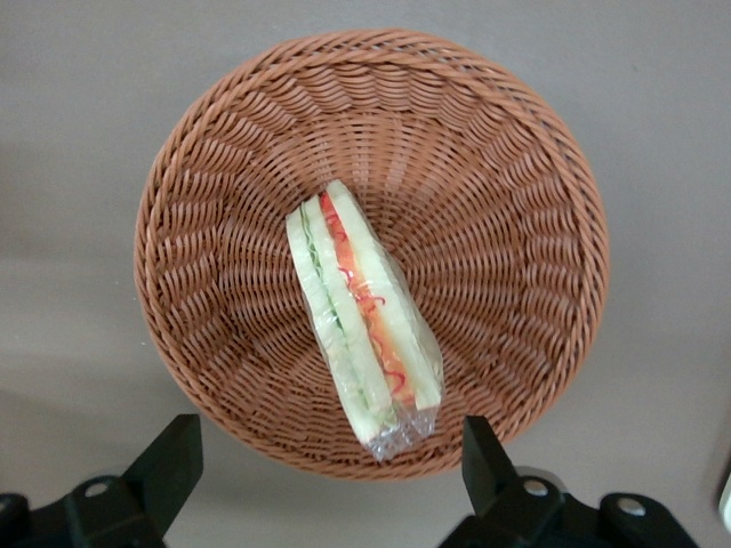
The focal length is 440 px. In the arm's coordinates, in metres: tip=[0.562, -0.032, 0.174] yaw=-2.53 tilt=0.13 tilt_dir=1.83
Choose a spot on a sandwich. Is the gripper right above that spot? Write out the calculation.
Sandwich: at (360, 317)
Where the gripper would land: (350, 341)
Error right in the image ≈ 0.005 m
Error up in the image ≈ 0.010 m
Image right, in the arm's axes = (cos(yaw), sin(yaw)) = (cos(-2.53), sin(-2.53)) = (-0.819, -0.574)
Image up, in the arm's axes = (-sin(yaw), cos(yaw)) = (0.574, -0.819)
Move = error right * image right + error up * image up = 0.005 * (-0.819, -0.574) + 0.010 * (0.574, -0.819) = (0.002, -0.011) m
New position = tip + move = (0.562, -0.032) + (0.002, -0.011) = (0.564, -0.043) m
Distance to move = sqrt(0.002^2 + (-0.011)^2) = 0.011 m
Lined up (within 0.02 m)? 0.011 < 0.02, so yes
